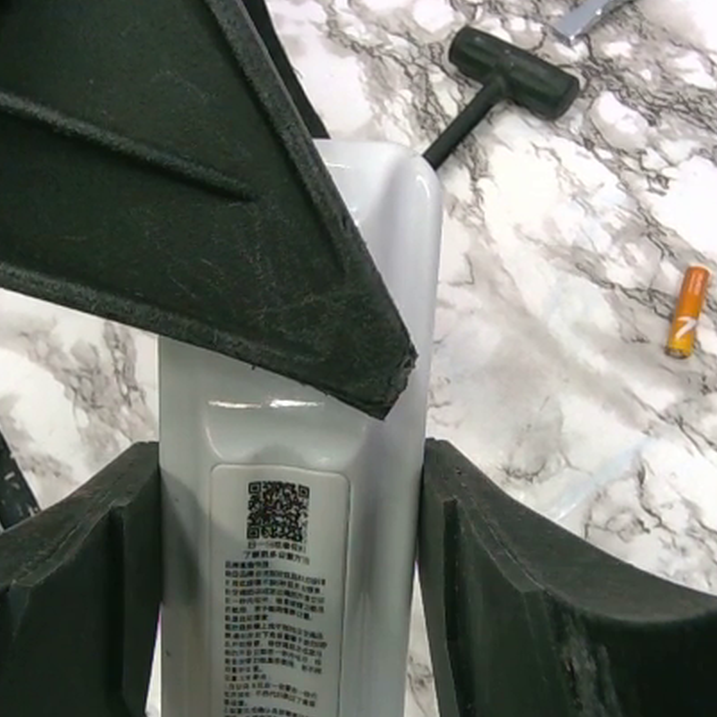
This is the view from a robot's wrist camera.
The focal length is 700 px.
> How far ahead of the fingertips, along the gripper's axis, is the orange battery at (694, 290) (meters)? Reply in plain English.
Looking down the gripper's axis, the fingertips are behind the orange battery at (694, 290) by 0.149 m.
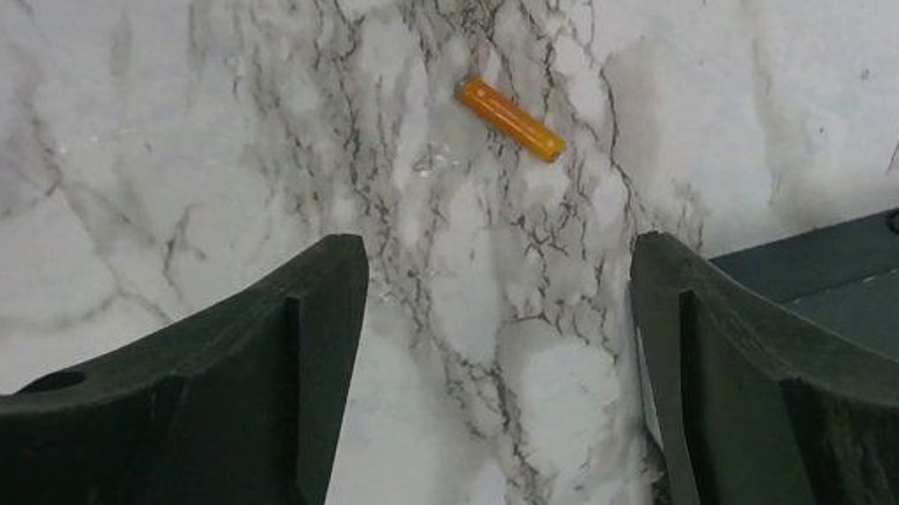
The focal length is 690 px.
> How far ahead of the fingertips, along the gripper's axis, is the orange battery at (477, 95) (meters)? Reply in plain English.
Looking down the gripper's axis, the fingertips are behind the orange battery at (477, 95) by 0.083 m.
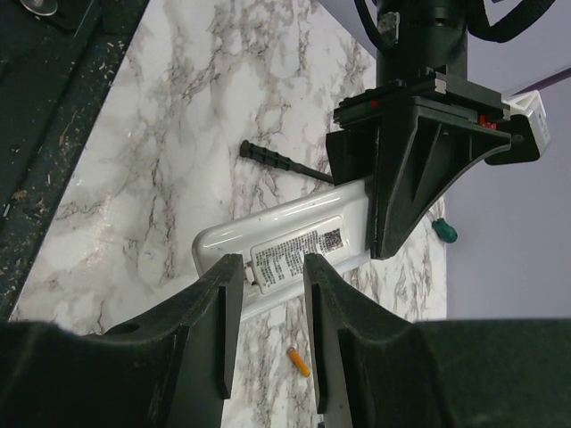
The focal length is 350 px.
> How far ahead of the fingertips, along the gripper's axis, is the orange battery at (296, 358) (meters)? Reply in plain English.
Looking down the gripper's axis, the fingertips are behind the orange battery at (296, 358) by 0.062 m.
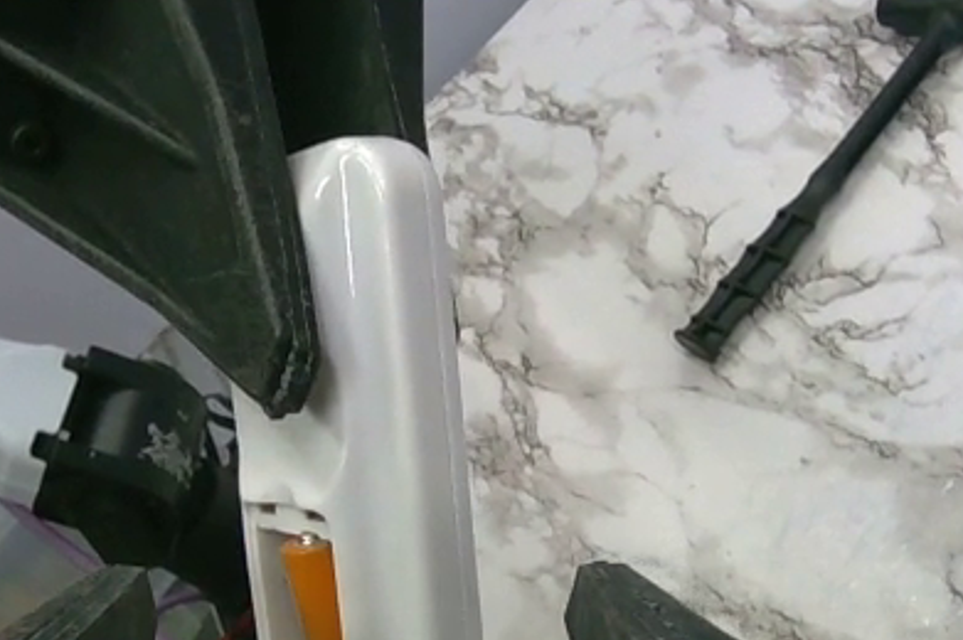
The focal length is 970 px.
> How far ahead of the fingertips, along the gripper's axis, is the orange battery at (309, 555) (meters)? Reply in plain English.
Looking down the gripper's axis, the fingertips are behind the orange battery at (309, 555) by 0.006 m.
